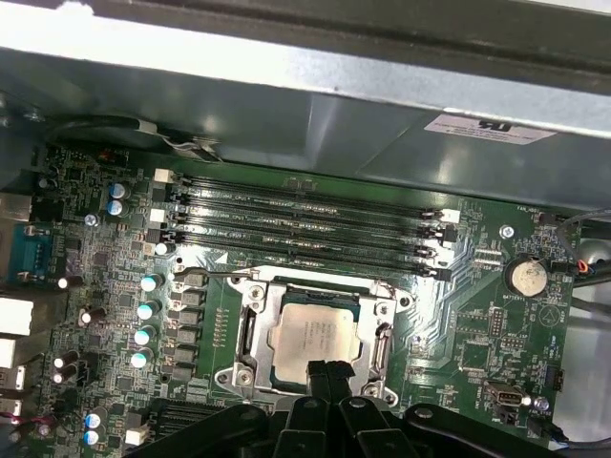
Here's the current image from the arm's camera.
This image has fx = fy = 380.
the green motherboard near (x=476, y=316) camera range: 213 millimetres
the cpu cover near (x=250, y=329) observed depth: 205 millimetres
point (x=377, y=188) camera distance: 208 millimetres
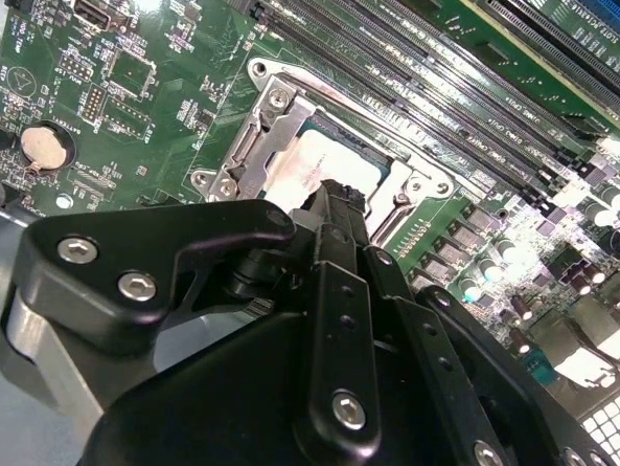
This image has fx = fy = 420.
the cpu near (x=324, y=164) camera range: 176 millimetres
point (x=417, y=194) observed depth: 183 millimetres
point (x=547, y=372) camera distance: 220 millimetres
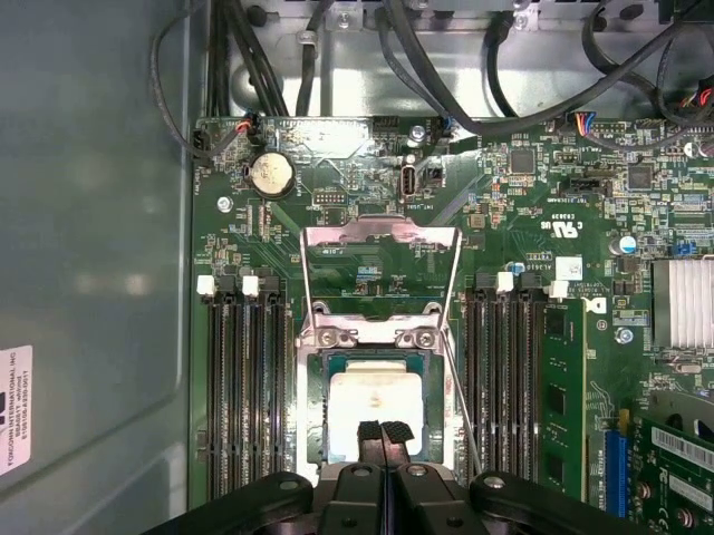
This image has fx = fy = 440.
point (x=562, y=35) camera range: 234 millimetres
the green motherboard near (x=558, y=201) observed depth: 217 millimetres
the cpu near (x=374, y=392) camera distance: 206 millimetres
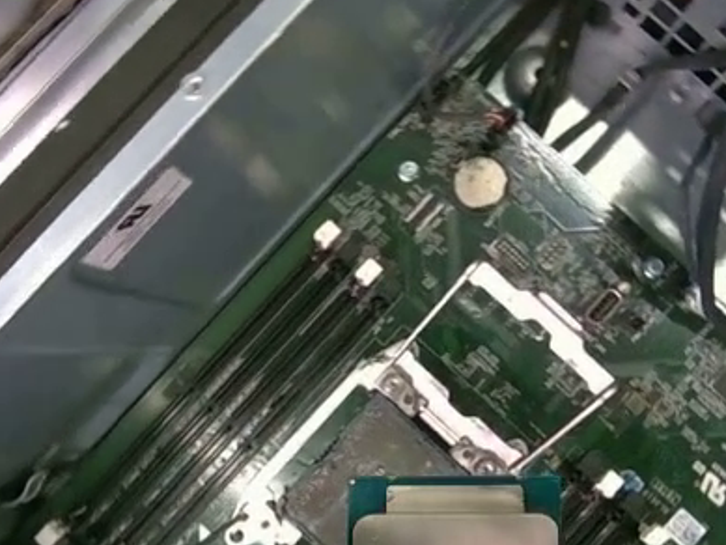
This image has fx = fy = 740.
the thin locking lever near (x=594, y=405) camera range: 267 millimetres
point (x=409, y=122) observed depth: 292 millimetres
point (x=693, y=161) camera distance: 292 millimetres
